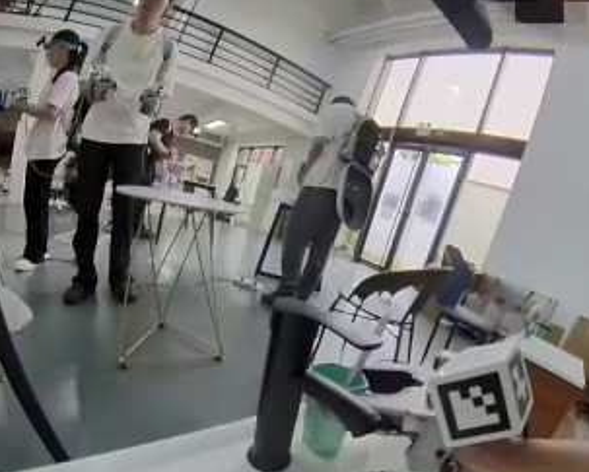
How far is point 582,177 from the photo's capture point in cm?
265.1

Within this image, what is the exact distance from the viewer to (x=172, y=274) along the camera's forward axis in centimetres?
227.6

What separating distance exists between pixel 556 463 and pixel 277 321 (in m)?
0.29

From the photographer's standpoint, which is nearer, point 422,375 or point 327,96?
point 422,375

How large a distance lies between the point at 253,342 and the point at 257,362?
0.20m

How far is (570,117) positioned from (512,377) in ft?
15.24

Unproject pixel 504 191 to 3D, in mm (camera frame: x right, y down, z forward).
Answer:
(2850, -810, 3583)

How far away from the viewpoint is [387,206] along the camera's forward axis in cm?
508.4

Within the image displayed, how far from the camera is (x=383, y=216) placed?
16.730 ft

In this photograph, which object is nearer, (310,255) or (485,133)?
(310,255)

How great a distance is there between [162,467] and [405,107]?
6.00 meters

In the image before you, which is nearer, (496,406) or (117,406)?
(496,406)

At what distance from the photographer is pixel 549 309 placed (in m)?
2.47

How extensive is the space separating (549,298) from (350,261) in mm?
3209

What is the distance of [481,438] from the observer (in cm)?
15.6

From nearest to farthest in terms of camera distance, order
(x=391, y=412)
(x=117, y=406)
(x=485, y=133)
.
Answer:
1. (x=391, y=412)
2. (x=117, y=406)
3. (x=485, y=133)

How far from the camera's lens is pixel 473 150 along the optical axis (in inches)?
159.08

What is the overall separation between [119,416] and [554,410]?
1.73 m

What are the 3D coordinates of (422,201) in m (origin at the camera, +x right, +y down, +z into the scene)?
(2.024, -0.648, 4.587)

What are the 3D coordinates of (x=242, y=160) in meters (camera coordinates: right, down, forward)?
(-1.366, -1.972, 8.080)

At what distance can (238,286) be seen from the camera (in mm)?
2348

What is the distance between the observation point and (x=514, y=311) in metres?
2.65

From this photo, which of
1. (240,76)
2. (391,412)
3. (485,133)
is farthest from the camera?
(240,76)
